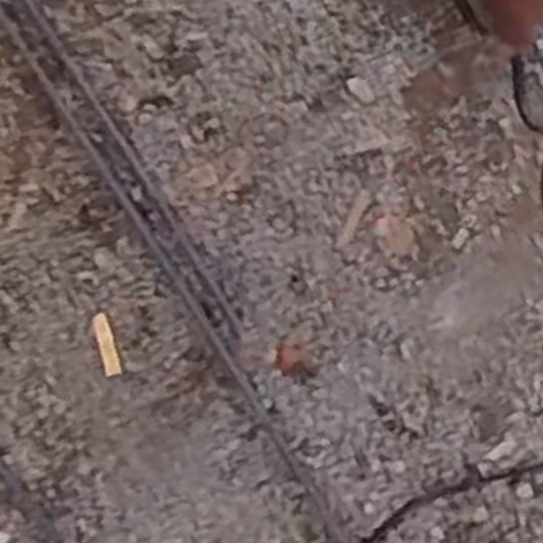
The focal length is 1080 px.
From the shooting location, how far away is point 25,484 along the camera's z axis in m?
1.01

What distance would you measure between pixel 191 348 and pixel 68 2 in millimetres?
370

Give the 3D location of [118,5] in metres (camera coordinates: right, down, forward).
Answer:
(-0.152, -0.266, 1.094)

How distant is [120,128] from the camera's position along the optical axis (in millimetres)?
1073

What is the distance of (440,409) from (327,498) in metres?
0.13

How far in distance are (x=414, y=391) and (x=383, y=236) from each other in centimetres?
15.2

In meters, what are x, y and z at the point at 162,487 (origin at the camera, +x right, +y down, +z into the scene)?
(-0.100, 0.199, 1.012)

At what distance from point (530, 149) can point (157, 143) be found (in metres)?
0.37

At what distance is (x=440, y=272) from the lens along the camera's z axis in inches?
40.76

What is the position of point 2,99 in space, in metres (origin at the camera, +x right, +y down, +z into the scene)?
(-0.263, -0.169, 1.081)

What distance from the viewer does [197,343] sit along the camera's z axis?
1033mm

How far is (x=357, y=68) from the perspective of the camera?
1078mm

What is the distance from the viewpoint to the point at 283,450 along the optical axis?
101.0 cm

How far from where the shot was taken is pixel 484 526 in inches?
38.77

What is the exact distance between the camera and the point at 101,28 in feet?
3.57

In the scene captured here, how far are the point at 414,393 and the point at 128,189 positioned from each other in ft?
1.11

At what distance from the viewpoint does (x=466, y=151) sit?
1058mm

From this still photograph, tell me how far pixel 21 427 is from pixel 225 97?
37.0cm
